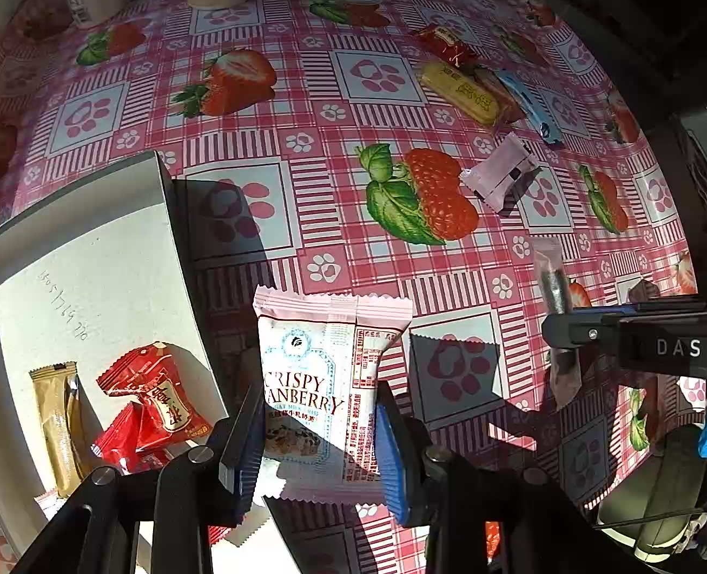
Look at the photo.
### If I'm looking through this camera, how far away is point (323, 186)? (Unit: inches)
That's 8.5 inches.

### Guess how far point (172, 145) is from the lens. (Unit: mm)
I'd estimate 196 millimeters.

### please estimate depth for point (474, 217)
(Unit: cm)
Looks like 23.6 centimeters.

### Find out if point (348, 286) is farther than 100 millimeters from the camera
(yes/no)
Yes.

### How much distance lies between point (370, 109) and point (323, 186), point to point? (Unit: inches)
Somewhere around 3.4 inches.

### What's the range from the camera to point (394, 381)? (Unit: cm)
About 19.8 centimeters from the camera.

